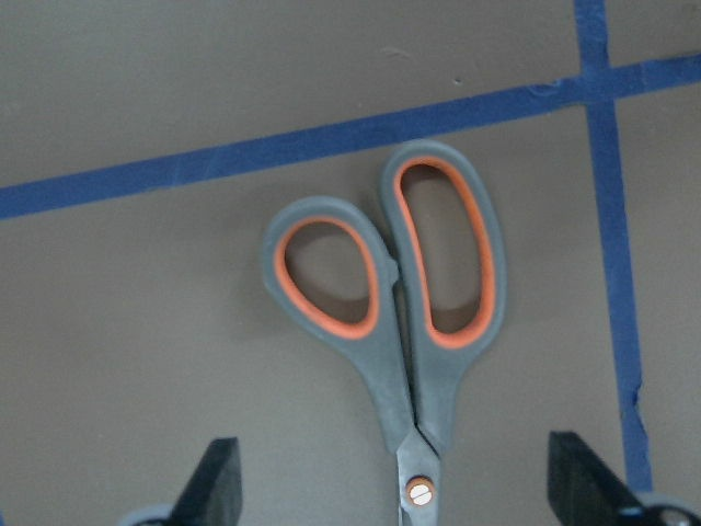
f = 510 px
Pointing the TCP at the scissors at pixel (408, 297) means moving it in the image up.
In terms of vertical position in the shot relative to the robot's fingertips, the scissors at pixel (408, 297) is further up.
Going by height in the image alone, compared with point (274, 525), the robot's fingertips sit higher.
